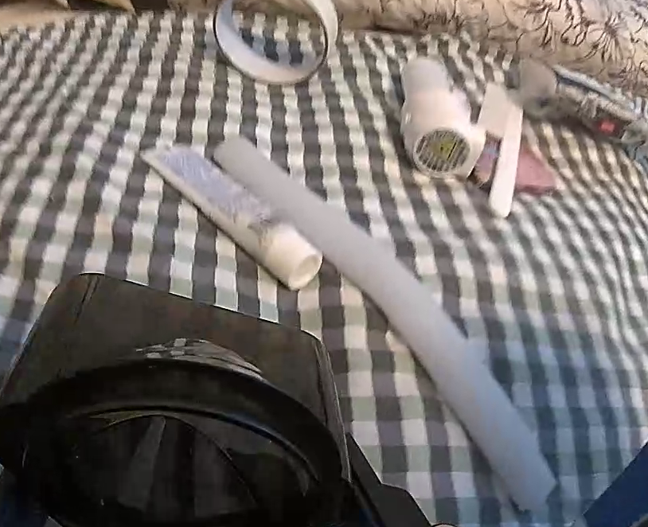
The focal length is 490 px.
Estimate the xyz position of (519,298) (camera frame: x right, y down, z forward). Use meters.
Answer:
(0.094, 0.014, 0.219)

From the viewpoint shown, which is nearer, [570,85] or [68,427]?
[68,427]

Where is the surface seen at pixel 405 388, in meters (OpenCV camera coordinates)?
(0.032, 0.045, 0.179)

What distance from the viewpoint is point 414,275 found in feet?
0.707

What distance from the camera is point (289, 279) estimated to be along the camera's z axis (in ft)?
0.653

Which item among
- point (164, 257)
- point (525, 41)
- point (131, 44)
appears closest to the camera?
point (164, 257)

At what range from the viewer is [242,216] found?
21.5 centimetres

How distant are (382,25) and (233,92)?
176 mm

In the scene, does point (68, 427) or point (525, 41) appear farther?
point (525, 41)

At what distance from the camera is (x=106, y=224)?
0.655ft

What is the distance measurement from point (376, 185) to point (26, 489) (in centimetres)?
22.0

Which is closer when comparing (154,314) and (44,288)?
(154,314)

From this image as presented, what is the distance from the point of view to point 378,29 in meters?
0.394

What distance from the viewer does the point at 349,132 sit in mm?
288

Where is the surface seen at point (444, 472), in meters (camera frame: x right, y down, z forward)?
(0.046, 0.071, 0.160)

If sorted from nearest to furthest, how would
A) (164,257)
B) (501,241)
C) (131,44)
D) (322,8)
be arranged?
1. (164,257)
2. (501,241)
3. (322,8)
4. (131,44)

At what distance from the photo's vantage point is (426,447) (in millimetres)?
165

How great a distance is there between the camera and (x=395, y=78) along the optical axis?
13.38 inches

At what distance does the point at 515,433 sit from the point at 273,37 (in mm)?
321

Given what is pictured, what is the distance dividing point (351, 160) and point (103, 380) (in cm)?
21.8

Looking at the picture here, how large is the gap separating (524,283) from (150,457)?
198 mm

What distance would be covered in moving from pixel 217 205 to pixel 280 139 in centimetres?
7.4

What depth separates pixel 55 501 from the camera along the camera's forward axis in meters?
0.078
